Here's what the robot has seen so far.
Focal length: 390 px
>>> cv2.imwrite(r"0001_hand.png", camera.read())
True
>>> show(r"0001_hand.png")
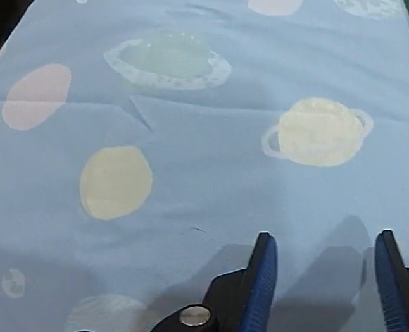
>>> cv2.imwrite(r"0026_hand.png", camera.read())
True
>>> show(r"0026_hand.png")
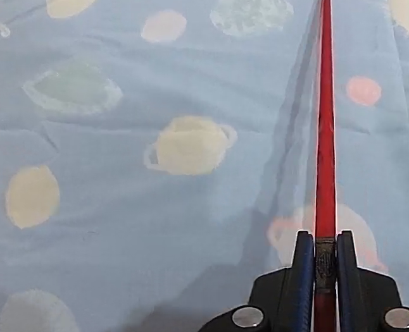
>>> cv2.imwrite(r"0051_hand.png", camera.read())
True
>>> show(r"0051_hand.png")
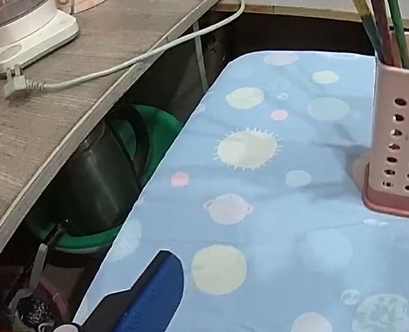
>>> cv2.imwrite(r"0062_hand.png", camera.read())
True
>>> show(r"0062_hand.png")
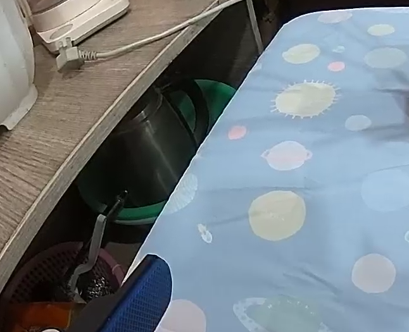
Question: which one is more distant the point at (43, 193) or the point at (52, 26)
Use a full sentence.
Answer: Looking at the point at (43, 193) and the point at (52, 26), the one further back is the point at (52, 26).

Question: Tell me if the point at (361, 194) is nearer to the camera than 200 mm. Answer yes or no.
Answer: No

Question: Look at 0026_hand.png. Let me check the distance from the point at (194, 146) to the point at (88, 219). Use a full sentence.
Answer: Measured in 3D, the distance from the point at (194, 146) to the point at (88, 219) is 63 mm.

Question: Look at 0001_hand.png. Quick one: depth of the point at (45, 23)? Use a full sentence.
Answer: The point at (45, 23) is at a depth of 237 mm.

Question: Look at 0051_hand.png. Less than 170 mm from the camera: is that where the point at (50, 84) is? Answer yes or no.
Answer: No

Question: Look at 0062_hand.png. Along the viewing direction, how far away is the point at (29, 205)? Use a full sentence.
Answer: The distance from the camera to the point at (29, 205) comes out to 307 mm.

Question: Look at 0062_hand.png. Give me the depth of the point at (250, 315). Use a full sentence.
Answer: The point at (250, 315) has a depth from the camera of 249 mm.

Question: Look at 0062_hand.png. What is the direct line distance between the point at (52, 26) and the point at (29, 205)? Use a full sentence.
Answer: The segment joining the point at (52, 26) and the point at (29, 205) has a length of 340 mm.

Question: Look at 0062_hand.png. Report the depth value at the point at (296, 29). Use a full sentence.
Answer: As far as I can tell, the point at (296, 29) is 496 mm from the camera.

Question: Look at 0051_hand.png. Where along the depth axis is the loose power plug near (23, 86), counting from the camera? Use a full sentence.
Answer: As far as I can tell, the loose power plug near (23, 86) is 412 mm from the camera.

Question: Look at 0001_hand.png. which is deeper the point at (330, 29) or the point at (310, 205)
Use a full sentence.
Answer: Ranking the point at (330, 29) and the point at (310, 205) by depth, the farther comes out as the point at (330, 29).

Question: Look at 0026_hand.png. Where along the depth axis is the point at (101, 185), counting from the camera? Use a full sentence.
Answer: The point at (101, 185) lies at roughly 188 mm from the camera.

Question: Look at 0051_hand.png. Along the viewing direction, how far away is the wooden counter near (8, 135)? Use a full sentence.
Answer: Looking through the camera, the wooden counter near (8, 135) is about 388 mm away.

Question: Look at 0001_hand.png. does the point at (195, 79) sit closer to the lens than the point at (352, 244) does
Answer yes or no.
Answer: No

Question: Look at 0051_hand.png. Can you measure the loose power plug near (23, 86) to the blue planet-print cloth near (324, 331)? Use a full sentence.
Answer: The distance separating the loose power plug near (23, 86) and the blue planet-print cloth near (324, 331) is roughly 393 mm.

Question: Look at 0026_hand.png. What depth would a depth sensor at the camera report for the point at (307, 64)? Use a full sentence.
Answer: The camera is separated from the point at (307, 64) by 203 mm.

